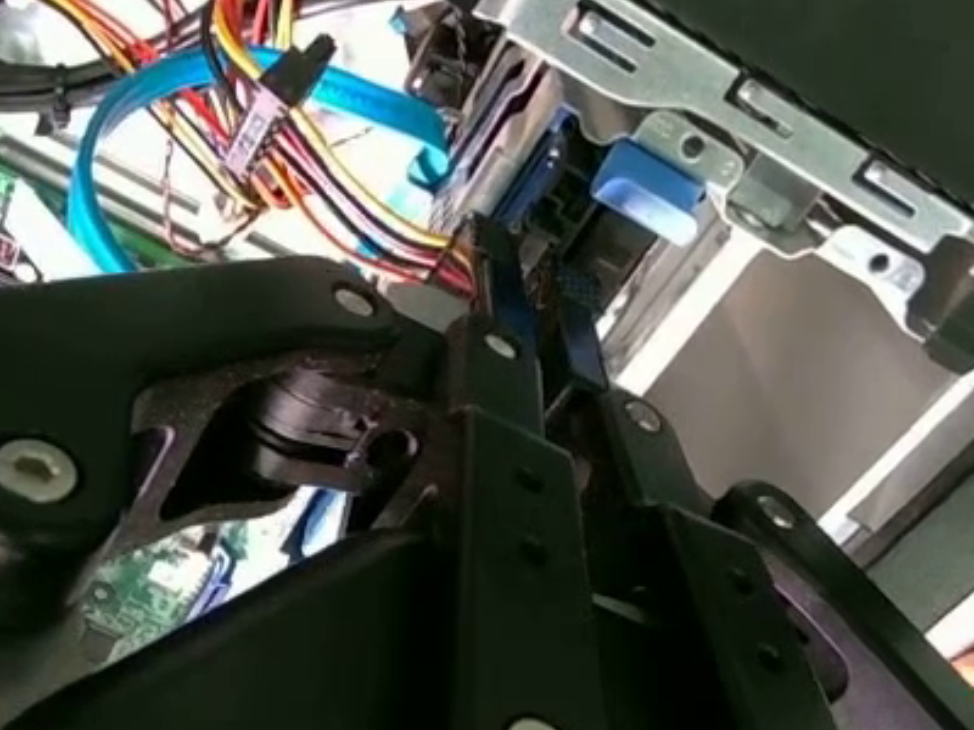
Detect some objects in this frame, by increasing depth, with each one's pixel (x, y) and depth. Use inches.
- blue plastic latch: [629, 178]; 5.7 in
- green circuit board: [142, 594]; 15.4 in

